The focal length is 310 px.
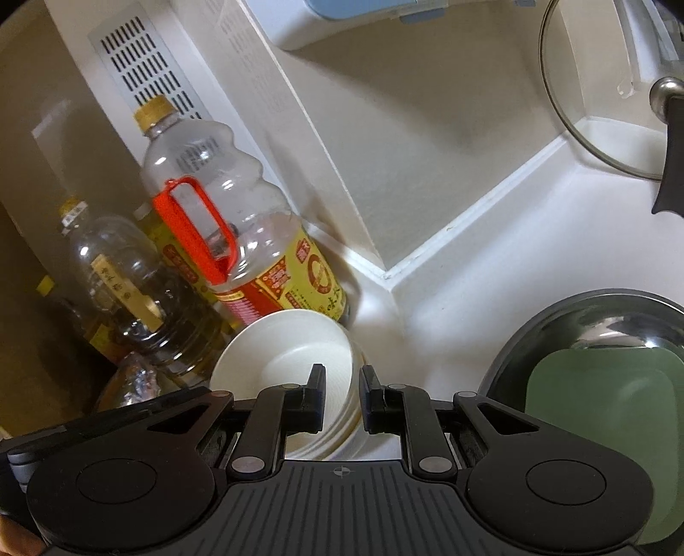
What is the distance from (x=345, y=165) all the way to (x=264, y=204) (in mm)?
85

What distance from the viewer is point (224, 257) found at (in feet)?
0.846

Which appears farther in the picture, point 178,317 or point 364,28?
point 178,317

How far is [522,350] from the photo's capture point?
0.186 m

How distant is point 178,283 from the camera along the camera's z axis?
0.333 m

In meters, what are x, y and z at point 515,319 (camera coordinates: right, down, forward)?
(0.160, 0.021, 0.259)

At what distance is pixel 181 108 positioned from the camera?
0.325 m

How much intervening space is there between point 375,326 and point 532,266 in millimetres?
180

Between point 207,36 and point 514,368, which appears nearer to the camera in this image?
point 514,368

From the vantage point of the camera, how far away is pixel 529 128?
0.297m

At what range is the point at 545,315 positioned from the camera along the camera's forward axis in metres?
0.189

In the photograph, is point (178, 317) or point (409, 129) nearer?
point (409, 129)

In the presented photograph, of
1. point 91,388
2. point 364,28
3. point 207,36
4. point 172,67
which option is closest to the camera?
point 364,28

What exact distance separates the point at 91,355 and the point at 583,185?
32.23 inches

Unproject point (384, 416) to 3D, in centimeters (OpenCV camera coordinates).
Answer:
(1.4, 3.7, 9.3)

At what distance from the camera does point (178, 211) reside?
0.223 m

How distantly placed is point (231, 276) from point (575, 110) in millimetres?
533

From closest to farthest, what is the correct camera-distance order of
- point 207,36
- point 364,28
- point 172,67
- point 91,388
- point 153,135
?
point 364,28 < point 153,135 < point 207,36 < point 172,67 < point 91,388

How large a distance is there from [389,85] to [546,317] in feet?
0.685

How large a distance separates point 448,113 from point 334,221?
0.157 metres

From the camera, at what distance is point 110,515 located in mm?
34

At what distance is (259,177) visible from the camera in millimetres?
272

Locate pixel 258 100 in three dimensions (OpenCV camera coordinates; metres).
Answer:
(-0.076, -0.185, 0.254)
